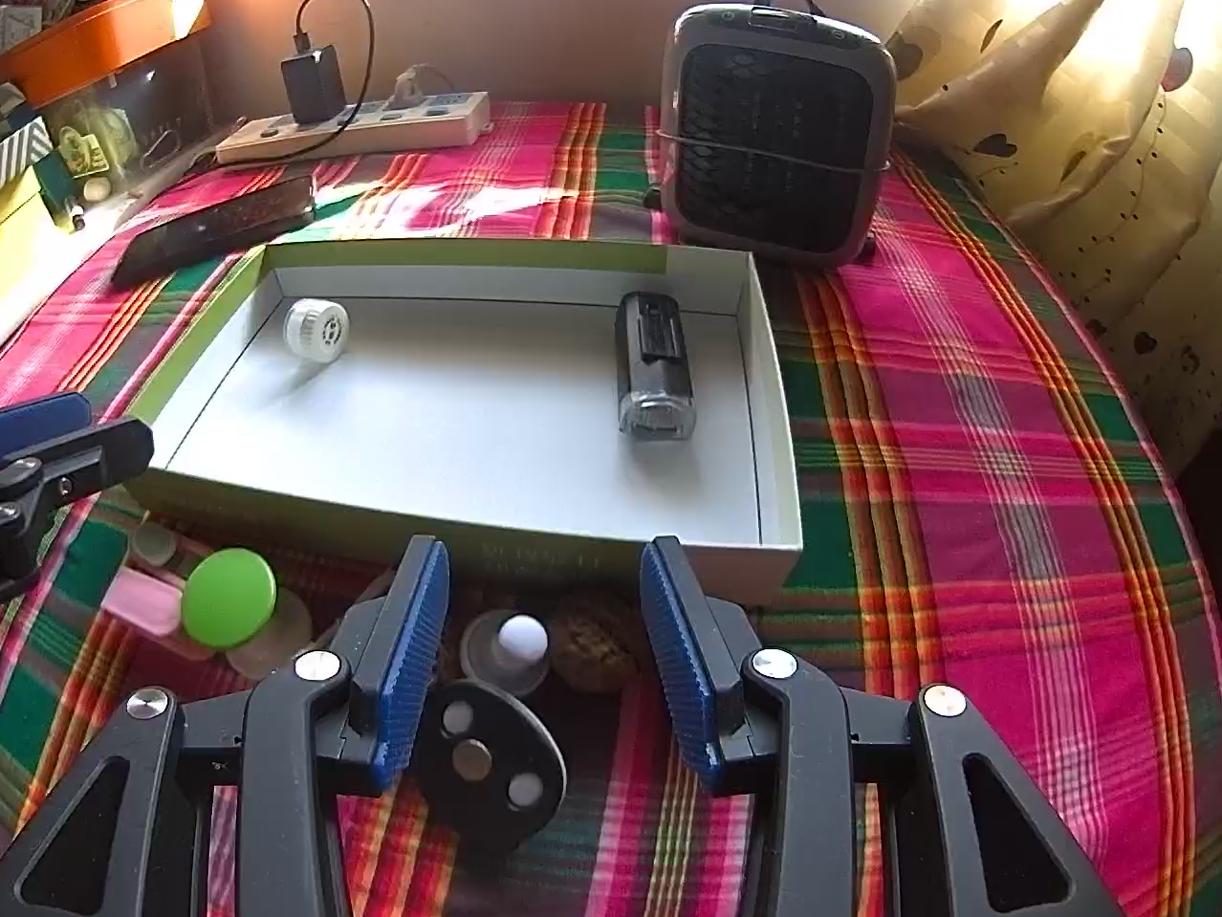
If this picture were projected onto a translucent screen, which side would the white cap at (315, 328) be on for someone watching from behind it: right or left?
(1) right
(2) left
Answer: (1) right
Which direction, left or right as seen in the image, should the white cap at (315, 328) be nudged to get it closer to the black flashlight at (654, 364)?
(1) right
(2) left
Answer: (1) right
